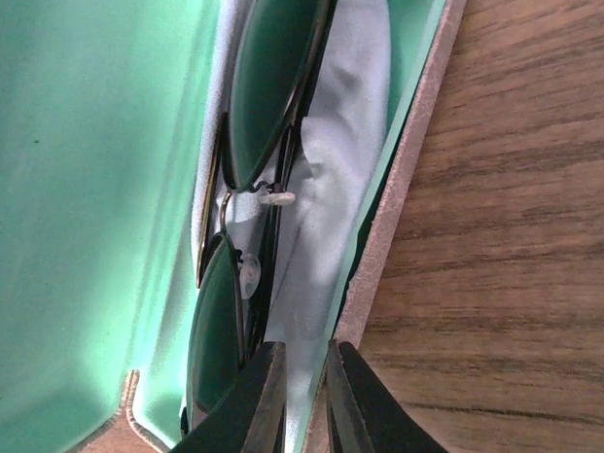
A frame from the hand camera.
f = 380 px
Distance from camera to the spot at 194,249: does it exceed 23 cm? True or false?
False

Find the distance between the spot at 586,151 and the camera.
8.5 cm

Which one is more distant from the lens: the spot at 550,378 or the spot at 104,309?
The spot at 104,309

What distance is the spot at 378,80 from the camera at?
10.5 cm

depth of the spot at 175,405
14.5 cm

What is the distance between the camera and the spot at 300,431?
10.4 cm

